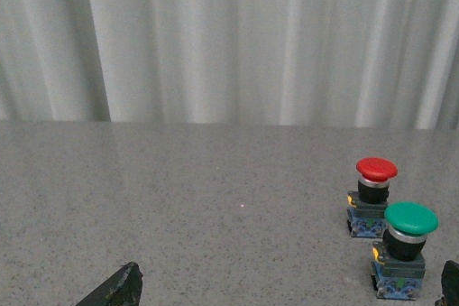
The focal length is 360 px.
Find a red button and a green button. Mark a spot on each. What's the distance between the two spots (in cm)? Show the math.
Red button: at (376, 169), depth ≈ 34.0 cm
Green button: at (410, 217), depth ≈ 25.8 cm
Difference across the image ≈ 4.0 cm
Depth difference = 34.0 - 25.8 = 8.2 cm
Straight-line distance = √(difference across the image² + depth difference²) = √(4.0² + 8.2²) = 9.1 cm
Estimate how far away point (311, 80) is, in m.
0.633
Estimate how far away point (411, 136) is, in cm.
62.7
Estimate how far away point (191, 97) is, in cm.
65.3
